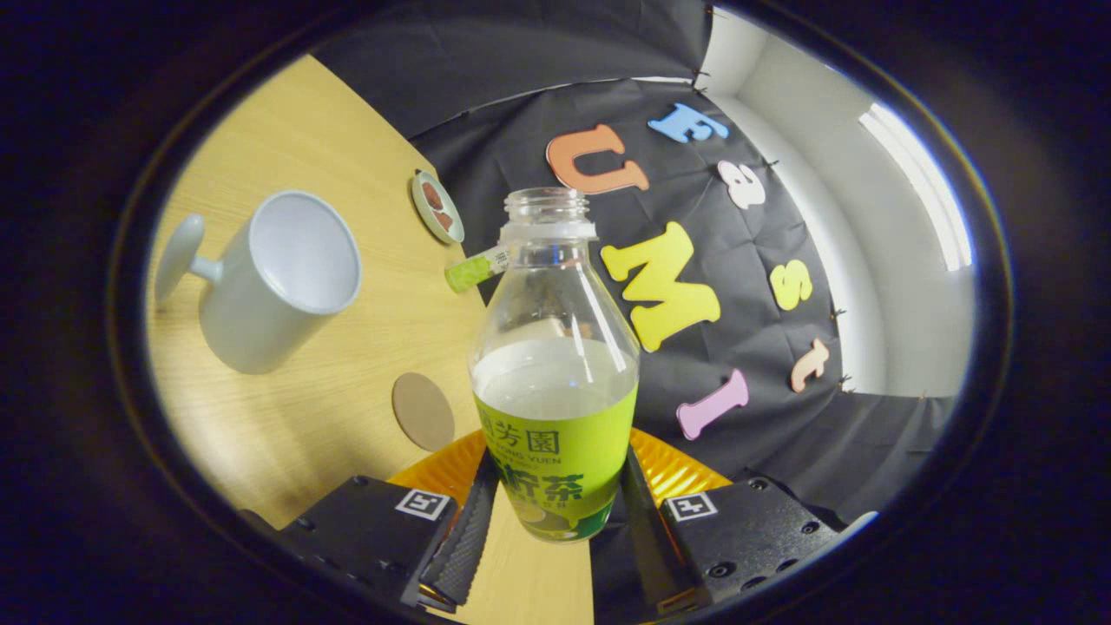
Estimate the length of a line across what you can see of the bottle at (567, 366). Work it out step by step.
Physical size: about 5.7 cm
Endpoints: (477, 349), (637, 380)
Size in pixels = sqrt((637 - 477)^2 + (380 - 349)^2) = 163 px
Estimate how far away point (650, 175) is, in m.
0.76
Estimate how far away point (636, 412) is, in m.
0.75
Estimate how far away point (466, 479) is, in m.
0.09
